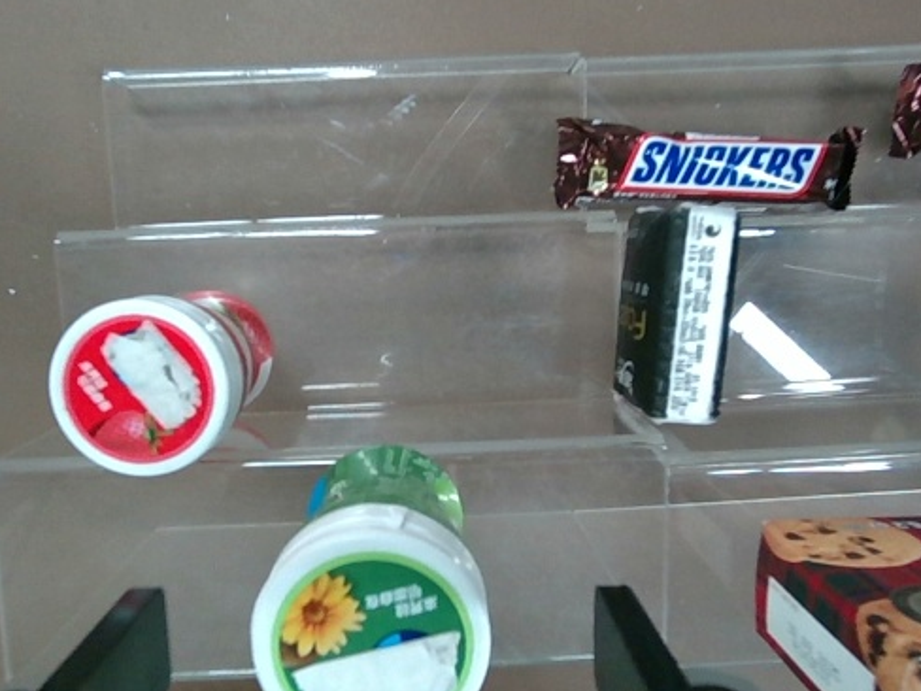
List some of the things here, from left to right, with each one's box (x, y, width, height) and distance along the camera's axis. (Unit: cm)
- red jar with white lid: [49, 291, 225, 185], 21.8 cm
- brown Snickers bar: [553, 117, 311, 93], 34.3 cm
- black small box: [613, 204, 127, 219], 24.8 cm

